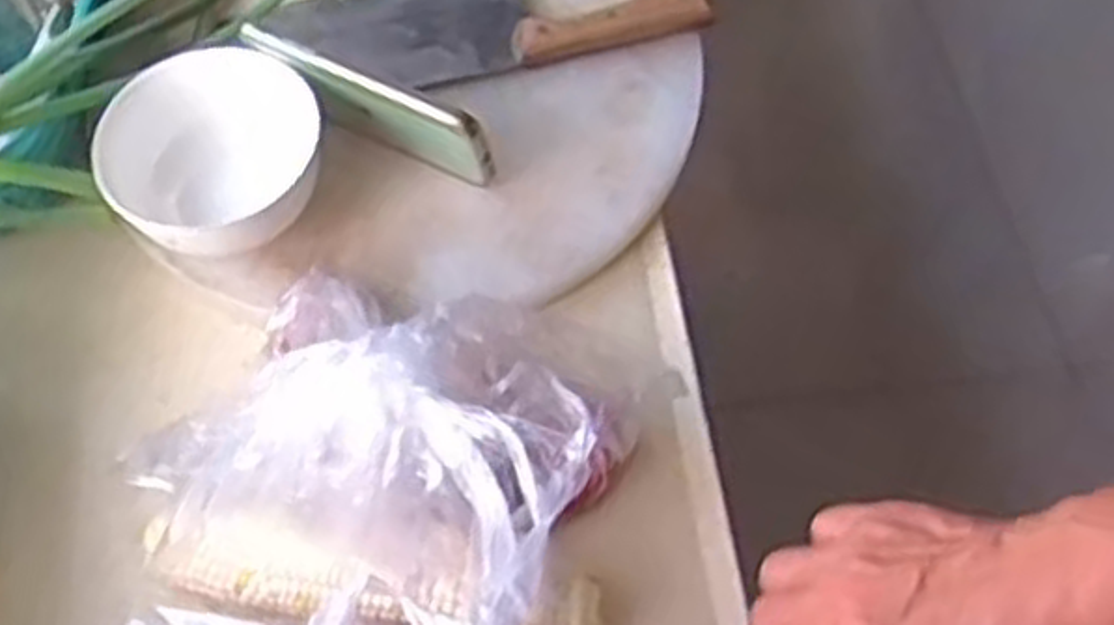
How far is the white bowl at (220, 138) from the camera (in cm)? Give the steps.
Edge pixels: (91, 151), (318, 151)
Real size ≈ 12.5 cm
Size in the image = 318 − 91 = 227 px
Focal length ≈ 1280 px
Depth = focal length × real size ÷ size in the image = 1280 × 12.5 ÷ 227 = 70.5 cm
